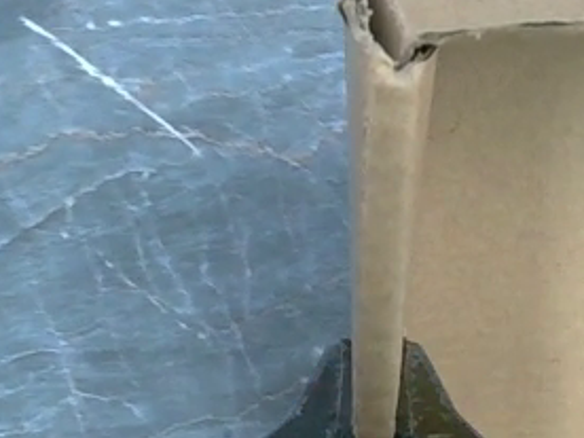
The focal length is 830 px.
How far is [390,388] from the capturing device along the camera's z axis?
9.5 cm

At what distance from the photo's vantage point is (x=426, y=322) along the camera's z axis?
6.06 inches

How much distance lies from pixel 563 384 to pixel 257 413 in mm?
96

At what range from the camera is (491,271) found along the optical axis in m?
0.151

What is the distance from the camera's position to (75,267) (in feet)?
0.773

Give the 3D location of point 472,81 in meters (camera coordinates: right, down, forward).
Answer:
(0.031, -0.023, 0.140)

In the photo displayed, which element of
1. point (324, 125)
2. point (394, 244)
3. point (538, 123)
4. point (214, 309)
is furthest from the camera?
point (324, 125)

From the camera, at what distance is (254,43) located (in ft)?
0.881

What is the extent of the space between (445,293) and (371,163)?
0.077 metres

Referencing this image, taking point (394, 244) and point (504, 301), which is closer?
point (394, 244)

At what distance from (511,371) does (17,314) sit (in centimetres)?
13.6

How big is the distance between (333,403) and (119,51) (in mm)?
175

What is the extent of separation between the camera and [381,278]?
8.6cm

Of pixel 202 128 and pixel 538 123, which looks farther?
pixel 202 128

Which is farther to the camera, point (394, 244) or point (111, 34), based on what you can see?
point (111, 34)

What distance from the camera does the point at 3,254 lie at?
0.235 meters

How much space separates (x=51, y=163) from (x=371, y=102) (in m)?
0.184

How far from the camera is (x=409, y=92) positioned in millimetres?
76

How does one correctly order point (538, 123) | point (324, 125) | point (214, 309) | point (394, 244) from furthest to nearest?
point (324, 125) → point (214, 309) → point (538, 123) → point (394, 244)

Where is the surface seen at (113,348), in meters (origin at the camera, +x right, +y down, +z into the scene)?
(-0.048, 0.035, 0.229)

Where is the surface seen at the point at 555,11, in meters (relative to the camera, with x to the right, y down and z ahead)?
(0.028, -0.022, 0.087)

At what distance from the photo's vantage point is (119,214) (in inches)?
9.56
